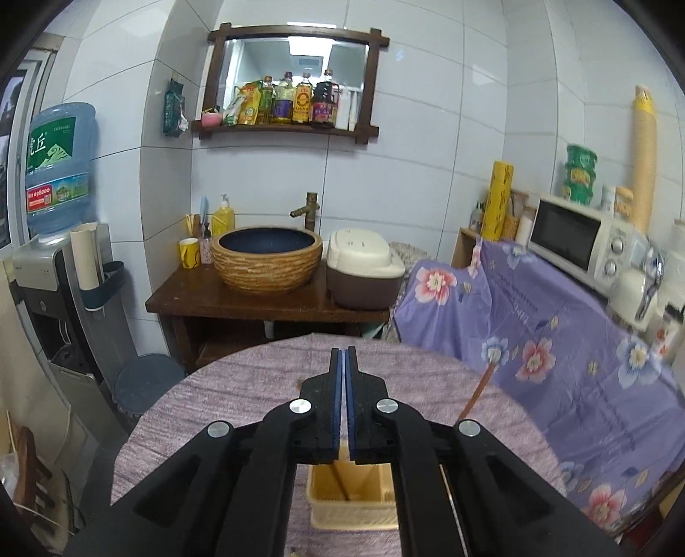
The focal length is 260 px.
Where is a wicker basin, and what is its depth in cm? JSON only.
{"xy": [255, 260], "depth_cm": 70.1}
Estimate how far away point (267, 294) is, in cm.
78.5
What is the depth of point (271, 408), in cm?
42.5
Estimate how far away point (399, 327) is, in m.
0.797
